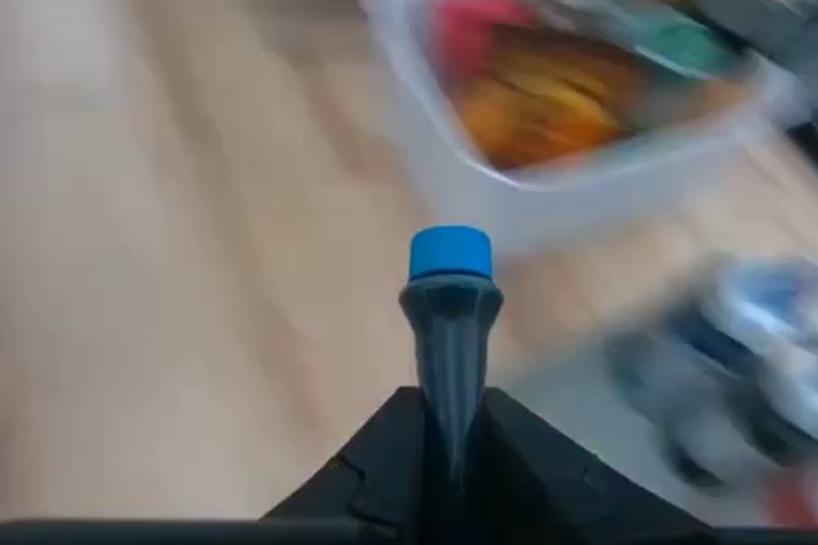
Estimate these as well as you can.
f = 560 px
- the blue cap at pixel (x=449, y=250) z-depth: 0.11 m
